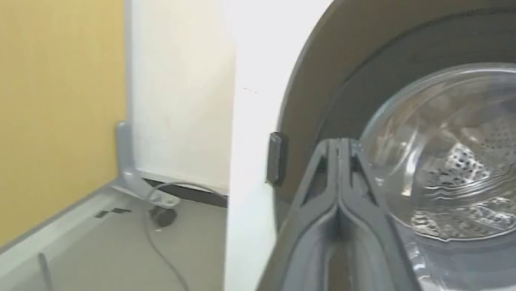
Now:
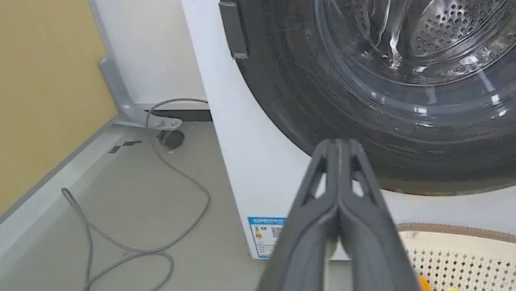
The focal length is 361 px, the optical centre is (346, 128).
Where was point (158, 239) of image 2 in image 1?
out of view
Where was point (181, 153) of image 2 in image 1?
[170, 234]
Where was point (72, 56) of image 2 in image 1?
[93, 117]
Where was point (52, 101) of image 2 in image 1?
[59, 158]
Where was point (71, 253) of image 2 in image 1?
out of view
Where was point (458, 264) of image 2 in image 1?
out of view
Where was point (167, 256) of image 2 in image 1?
out of view
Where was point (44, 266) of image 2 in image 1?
out of view
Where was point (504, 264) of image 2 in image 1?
out of view
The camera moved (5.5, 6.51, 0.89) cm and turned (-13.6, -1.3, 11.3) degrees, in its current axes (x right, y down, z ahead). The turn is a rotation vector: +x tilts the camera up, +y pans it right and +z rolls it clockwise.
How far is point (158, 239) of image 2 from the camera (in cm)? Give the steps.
Same point in image 1: out of view, so can't triangulate
Depth by eye ≈ 76.4 cm
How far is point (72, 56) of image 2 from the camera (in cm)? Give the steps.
Same point in image 1: (93, 117)
Lens distortion: too large to triangulate
Depth by eye ≈ 89.3 cm
